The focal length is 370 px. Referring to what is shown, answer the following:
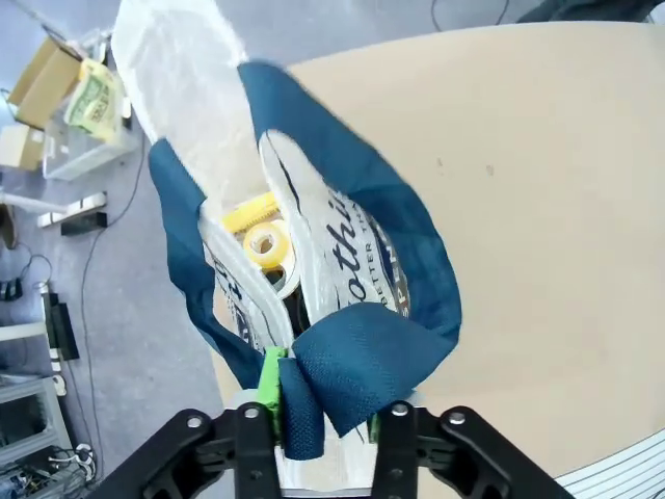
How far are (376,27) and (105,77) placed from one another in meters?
1.082

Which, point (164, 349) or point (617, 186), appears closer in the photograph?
point (617, 186)

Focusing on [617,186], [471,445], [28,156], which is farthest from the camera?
[28,156]

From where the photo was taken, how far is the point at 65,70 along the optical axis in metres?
1.147

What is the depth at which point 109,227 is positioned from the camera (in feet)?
4.345

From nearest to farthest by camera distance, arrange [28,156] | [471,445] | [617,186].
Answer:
1. [471,445]
2. [617,186]
3. [28,156]

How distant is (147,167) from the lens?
1.304 meters

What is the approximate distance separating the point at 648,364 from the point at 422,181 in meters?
0.425

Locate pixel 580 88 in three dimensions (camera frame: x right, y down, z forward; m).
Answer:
(0.331, -0.249, 0.401)

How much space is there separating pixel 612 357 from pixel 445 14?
139.3 centimetres

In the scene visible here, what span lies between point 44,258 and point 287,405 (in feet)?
6.117

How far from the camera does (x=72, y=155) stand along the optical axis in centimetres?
128.9

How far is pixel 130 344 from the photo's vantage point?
1.298 metres

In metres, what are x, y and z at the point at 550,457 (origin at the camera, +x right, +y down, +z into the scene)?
(0.293, 0.262, 0.421)

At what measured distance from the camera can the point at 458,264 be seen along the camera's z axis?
43.2cm

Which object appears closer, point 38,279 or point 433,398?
point 433,398

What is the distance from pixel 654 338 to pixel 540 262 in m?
0.229

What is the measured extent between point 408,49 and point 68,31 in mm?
2145

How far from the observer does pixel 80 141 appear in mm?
1280

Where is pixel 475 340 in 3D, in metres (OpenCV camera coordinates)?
(0.165, 0.086, 0.432)

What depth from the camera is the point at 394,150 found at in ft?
1.437

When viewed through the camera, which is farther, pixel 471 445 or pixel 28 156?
pixel 28 156

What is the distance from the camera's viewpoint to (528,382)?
42.4cm
